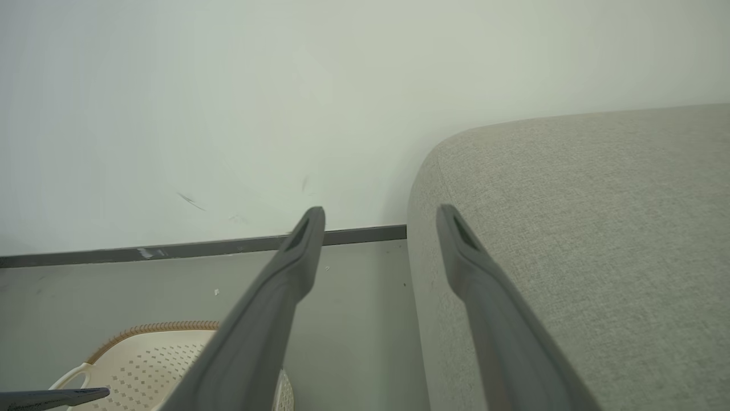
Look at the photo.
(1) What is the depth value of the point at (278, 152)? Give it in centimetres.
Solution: I'd say 53.1 cm.
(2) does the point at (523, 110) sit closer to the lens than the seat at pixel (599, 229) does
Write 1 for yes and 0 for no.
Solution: 0
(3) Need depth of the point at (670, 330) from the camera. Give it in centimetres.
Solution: 14.2 cm.
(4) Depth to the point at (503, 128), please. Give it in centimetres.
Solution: Close to 35.4 cm.
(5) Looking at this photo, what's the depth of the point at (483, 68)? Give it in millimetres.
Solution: The camera is 431 mm from the point at (483, 68).
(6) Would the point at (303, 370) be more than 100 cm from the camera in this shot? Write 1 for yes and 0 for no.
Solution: 0
